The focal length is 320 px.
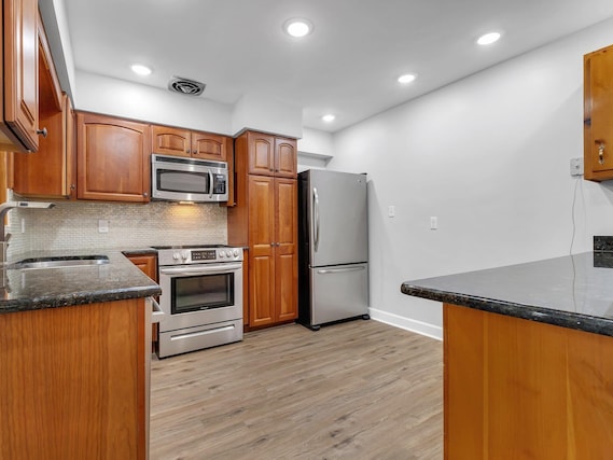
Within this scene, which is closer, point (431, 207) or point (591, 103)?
point (591, 103)

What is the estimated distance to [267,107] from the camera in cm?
333

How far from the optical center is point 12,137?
1.00m

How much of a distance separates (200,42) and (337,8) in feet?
3.40

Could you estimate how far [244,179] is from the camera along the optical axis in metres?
3.29

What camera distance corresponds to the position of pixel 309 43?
2346 mm

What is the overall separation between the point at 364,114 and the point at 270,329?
8.81 ft

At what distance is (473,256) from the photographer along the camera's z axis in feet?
9.27

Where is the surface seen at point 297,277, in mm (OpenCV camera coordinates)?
(-99, 533, 3557)

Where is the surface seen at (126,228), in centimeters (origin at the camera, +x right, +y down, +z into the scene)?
(-180, -1, 314)

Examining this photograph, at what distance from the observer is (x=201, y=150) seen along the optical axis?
3.29 m

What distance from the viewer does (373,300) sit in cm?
379

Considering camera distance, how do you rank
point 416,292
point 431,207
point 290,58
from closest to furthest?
point 416,292 → point 290,58 → point 431,207

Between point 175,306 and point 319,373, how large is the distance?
4.51 feet

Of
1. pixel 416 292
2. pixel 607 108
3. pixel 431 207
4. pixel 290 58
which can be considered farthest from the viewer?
pixel 431 207

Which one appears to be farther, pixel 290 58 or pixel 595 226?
pixel 290 58

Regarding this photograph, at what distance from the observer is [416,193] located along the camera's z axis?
3.31 m

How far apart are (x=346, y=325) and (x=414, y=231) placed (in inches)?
50.1

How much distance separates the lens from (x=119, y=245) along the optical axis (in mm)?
3083

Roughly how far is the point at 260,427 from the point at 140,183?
7.69 ft

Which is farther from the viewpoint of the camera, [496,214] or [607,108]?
[496,214]

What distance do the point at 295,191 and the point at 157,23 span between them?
1945mm

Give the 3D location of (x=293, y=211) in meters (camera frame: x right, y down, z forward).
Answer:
(-0.15, -0.20, 3.54)
